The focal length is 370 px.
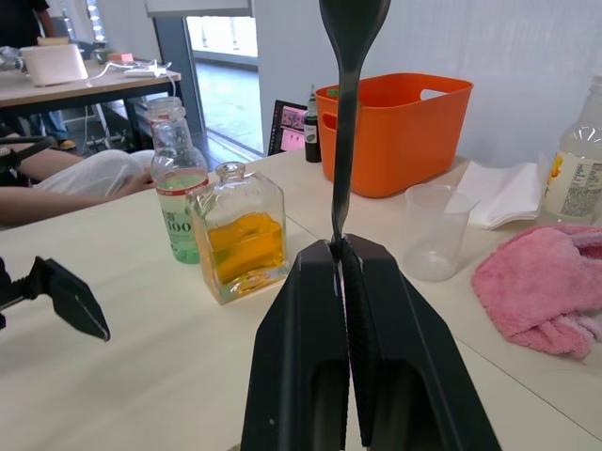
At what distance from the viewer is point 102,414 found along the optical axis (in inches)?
11.49

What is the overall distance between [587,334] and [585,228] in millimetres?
138

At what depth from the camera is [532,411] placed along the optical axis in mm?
280

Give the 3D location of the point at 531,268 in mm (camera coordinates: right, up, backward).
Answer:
(232, -46, -368)

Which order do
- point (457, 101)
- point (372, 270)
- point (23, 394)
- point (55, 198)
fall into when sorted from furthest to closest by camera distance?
1. point (55, 198)
2. point (457, 101)
3. point (23, 394)
4. point (372, 270)

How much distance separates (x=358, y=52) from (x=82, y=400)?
344 mm

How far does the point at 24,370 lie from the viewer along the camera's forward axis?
1.077ft

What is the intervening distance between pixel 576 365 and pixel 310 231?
323 mm

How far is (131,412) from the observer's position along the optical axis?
293 millimetres

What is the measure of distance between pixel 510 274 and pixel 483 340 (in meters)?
0.080

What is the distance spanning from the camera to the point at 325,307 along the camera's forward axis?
0.214 feet

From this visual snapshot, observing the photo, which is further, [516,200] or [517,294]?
[516,200]

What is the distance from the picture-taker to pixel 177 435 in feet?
0.906

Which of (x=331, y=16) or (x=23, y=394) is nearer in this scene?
(x=331, y=16)

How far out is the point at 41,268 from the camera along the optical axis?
229 millimetres

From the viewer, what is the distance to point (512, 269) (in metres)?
0.379

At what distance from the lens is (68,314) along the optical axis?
0.720 ft

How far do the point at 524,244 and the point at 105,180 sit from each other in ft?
2.832

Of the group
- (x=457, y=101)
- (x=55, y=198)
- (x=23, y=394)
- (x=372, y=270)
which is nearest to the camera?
(x=372, y=270)

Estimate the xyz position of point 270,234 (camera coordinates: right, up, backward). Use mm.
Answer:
(-33, -13, -403)

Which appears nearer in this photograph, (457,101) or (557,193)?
(557,193)

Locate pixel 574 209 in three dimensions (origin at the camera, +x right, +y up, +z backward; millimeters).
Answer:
(362, 18, -484)

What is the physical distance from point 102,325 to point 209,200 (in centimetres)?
18.6
